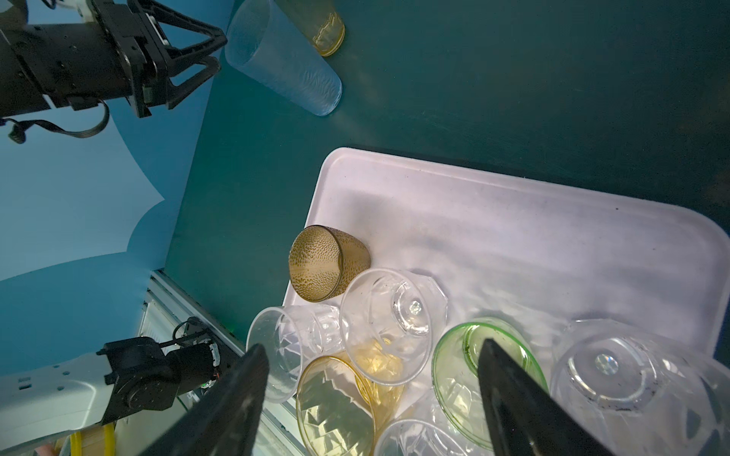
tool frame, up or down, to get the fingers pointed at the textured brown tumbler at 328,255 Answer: Down.
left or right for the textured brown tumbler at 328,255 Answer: Left.
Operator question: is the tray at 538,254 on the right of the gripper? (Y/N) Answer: Y.
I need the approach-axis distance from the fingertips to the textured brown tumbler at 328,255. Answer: ~15.0 cm.
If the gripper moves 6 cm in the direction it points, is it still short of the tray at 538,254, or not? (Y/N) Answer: Y.
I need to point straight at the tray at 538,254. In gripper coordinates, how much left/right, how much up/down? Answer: Right 15.9 cm, down 5.2 cm.
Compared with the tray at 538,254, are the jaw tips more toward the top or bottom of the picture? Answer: Bottom.
